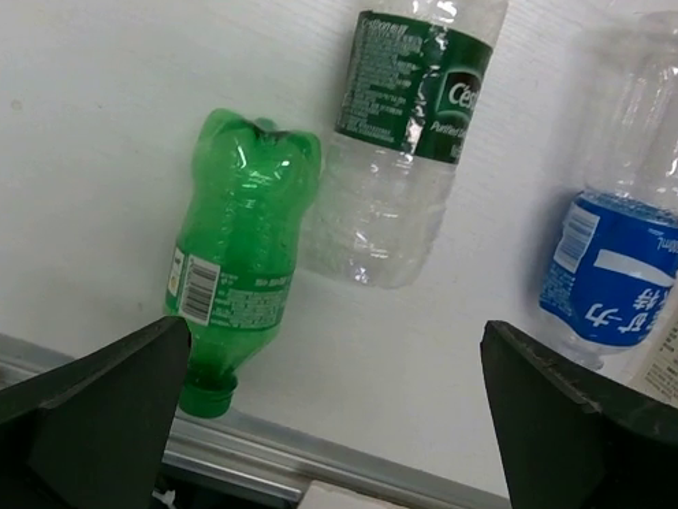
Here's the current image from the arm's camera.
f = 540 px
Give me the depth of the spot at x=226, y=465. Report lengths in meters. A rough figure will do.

Maybe 0.35 metres.

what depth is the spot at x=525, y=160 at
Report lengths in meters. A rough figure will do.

Around 0.30 metres.

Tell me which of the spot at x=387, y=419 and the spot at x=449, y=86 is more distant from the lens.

That would be the spot at x=387, y=419.

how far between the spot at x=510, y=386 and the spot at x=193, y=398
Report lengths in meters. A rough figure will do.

Estimated: 0.17 metres.

